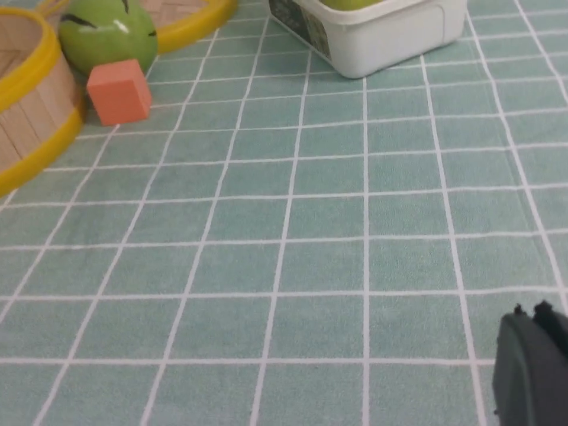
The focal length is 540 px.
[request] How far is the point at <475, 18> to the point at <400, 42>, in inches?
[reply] roughly 4.4 inches
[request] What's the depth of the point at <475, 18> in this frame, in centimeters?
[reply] Its depth is about 49.3 centimeters.
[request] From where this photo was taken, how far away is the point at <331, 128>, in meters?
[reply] That's 0.392 meters.
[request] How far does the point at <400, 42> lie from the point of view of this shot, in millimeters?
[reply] Depth: 432 millimeters.
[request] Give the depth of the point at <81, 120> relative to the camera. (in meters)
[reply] I'd say 0.435 meters.
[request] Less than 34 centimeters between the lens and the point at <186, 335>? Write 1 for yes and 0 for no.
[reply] 1
